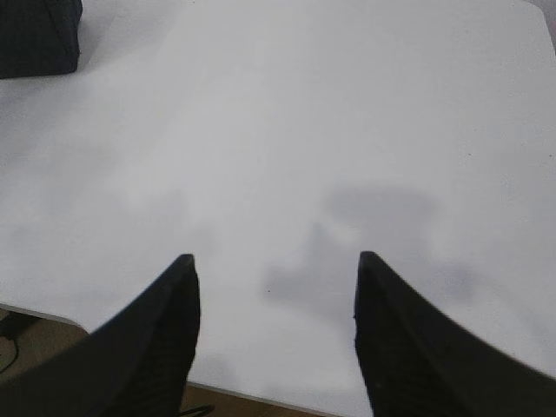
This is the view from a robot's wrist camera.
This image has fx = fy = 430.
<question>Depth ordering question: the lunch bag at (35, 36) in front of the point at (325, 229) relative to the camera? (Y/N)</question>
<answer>N</answer>
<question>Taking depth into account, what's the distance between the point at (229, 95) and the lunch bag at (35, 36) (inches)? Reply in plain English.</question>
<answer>Measured in 3D, the distance from the point at (229, 95) to the lunch bag at (35, 36) is 8.2 in.</answer>
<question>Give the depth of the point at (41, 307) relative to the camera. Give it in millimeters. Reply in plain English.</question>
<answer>The point at (41, 307) has a depth from the camera of 344 mm.</answer>
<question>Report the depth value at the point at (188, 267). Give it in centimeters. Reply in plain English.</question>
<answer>The camera sees the point at (188, 267) at a depth of 10.6 cm.</answer>
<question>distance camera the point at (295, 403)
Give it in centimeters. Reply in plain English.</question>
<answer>In camera coordinates, the point at (295, 403) has a depth of 30.6 cm.</answer>
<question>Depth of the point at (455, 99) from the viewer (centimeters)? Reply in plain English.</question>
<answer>Looking through the camera, the point at (455, 99) is about 48.3 cm away.</answer>
